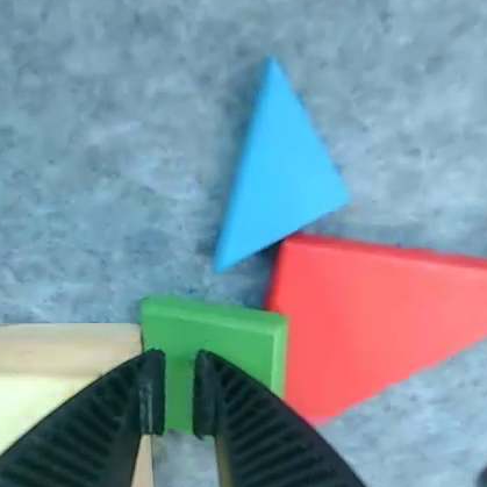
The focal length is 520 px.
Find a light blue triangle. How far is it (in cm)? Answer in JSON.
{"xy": [279, 176], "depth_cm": 10.8}
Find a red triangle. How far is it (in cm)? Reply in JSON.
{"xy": [384, 320], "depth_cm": 12.1}
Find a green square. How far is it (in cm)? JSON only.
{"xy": [215, 338], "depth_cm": 12.3}
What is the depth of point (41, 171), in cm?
11.9
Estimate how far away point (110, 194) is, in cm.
12.1
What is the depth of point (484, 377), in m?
0.136
